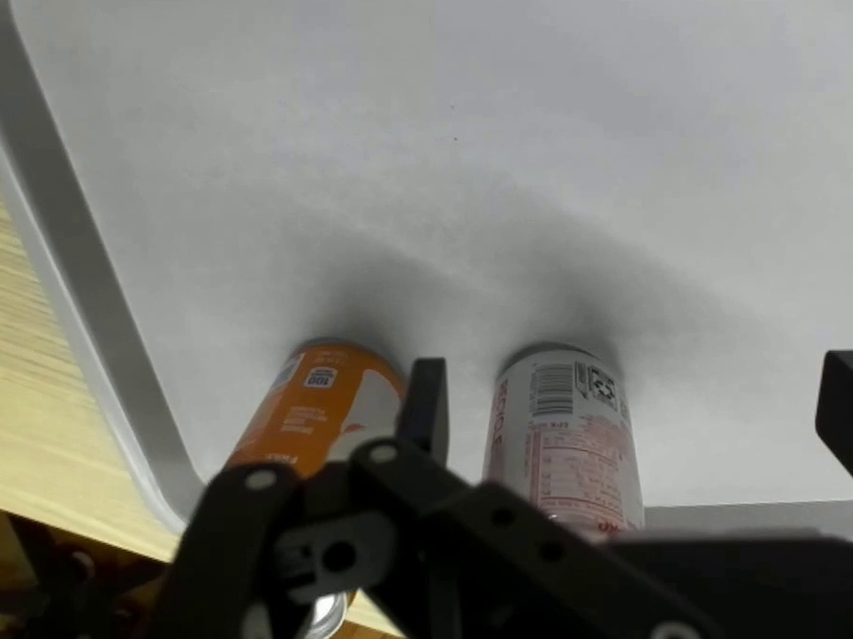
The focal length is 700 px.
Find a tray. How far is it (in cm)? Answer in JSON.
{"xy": [744, 161], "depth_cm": 24.3}
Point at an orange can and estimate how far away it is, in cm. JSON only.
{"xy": [322, 401], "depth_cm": 24.9}
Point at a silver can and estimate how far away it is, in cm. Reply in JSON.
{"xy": [559, 435], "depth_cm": 23.3}
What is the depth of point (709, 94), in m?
0.233
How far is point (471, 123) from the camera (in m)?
0.243
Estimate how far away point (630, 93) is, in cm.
23.4
